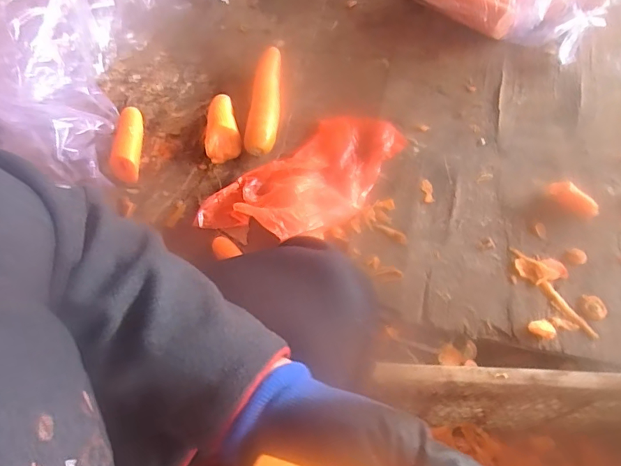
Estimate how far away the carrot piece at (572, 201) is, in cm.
55.0
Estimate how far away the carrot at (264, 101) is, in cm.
66.3
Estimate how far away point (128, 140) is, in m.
0.63
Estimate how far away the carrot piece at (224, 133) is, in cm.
63.8
